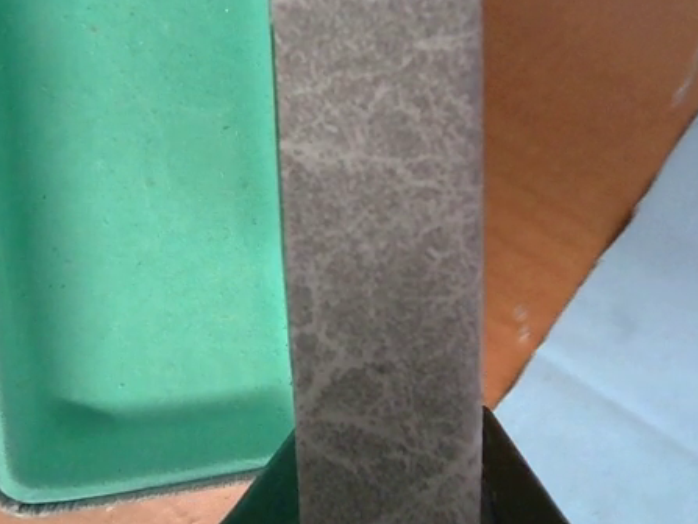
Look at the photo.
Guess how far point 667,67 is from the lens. About 14.6 cm.
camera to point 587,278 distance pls About 15.9 cm.
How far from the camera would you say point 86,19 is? About 13.9 cm.
